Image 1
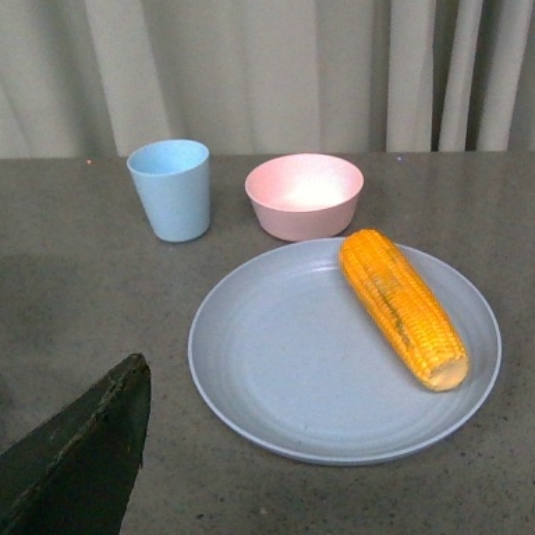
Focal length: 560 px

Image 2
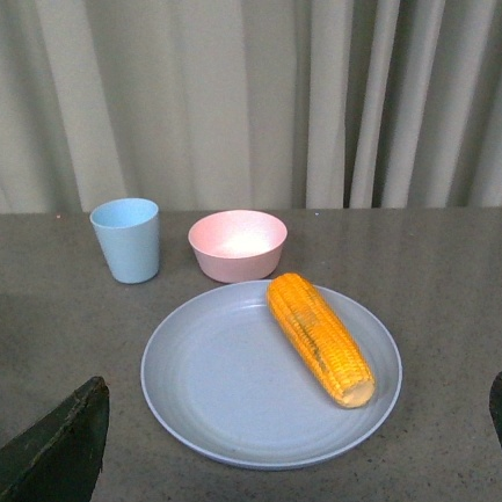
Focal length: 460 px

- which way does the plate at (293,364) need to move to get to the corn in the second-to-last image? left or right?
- Right.
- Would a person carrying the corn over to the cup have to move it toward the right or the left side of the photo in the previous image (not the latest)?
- Left.
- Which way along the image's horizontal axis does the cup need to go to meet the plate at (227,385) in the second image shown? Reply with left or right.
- Right.
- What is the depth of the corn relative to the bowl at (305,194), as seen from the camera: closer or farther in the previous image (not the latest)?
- Closer.
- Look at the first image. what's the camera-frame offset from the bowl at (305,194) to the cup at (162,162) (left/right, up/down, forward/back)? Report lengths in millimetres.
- 141 millimetres to the left; 28 millimetres up; 53 millimetres back.
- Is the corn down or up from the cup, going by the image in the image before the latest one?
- Down.
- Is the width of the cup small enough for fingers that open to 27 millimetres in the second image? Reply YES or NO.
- NO.
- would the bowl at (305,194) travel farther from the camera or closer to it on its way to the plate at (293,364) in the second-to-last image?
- Closer.
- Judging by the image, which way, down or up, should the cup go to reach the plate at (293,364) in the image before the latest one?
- Down.
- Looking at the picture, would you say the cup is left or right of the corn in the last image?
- Left.
